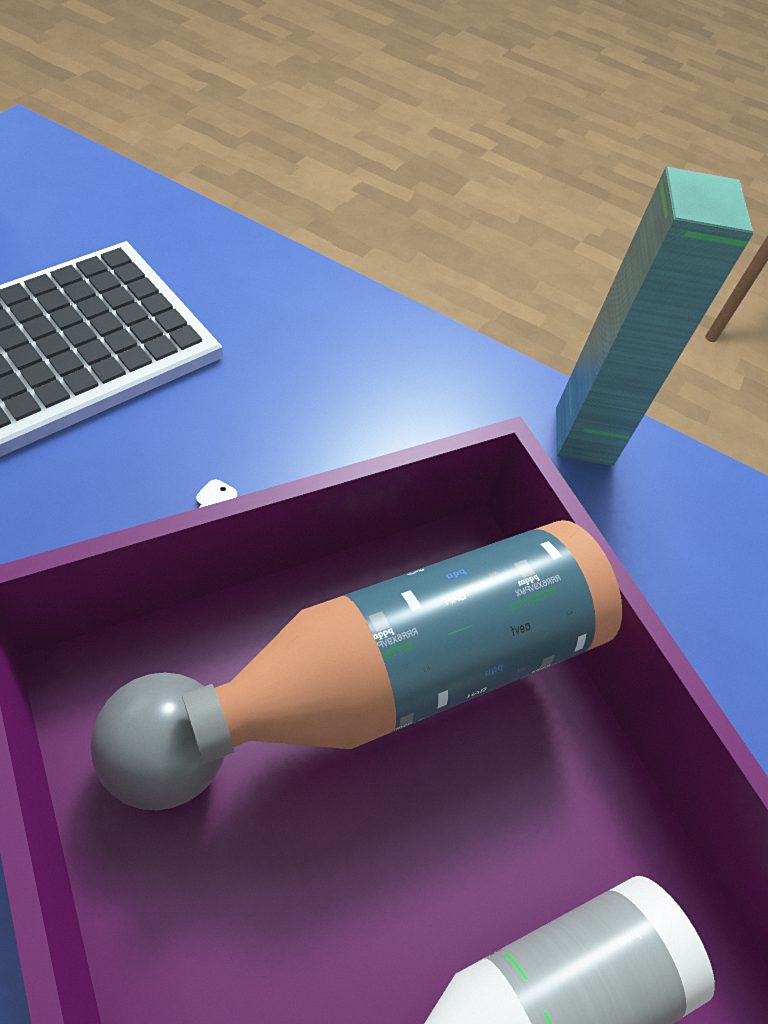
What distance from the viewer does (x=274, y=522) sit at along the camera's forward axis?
40.4cm

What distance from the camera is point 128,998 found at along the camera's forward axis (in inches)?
12.86

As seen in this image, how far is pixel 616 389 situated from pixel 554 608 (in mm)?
184

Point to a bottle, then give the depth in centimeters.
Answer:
[416,645], 32.4 centimeters

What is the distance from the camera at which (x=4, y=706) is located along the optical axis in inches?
12.80

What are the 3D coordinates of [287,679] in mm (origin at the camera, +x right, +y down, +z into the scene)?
(-39, 68, 317)

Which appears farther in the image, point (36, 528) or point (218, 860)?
point (36, 528)

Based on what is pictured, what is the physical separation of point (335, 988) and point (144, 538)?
0.218 metres

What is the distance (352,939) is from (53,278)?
1.514 ft

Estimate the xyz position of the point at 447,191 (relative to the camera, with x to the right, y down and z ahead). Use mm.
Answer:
(165, -832, 2015)

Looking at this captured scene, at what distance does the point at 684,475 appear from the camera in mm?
533

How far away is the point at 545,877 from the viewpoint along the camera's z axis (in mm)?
374

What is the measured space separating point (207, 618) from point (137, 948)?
0.523 feet

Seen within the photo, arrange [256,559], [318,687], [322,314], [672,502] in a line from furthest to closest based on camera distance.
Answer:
[322,314], [672,502], [256,559], [318,687]

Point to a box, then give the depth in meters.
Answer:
(651, 310), 0.420 meters

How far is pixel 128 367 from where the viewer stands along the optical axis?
1.653ft

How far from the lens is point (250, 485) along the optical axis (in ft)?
1.589

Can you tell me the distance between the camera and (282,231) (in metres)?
1.842

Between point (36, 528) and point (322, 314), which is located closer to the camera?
point (36, 528)
